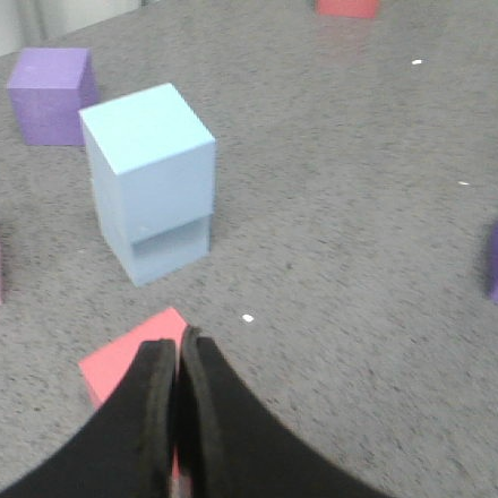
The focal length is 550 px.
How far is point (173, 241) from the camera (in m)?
0.379
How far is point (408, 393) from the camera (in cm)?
33.4
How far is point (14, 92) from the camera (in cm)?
45.6
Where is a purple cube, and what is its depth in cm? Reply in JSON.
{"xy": [51, 85], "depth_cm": 45.1}
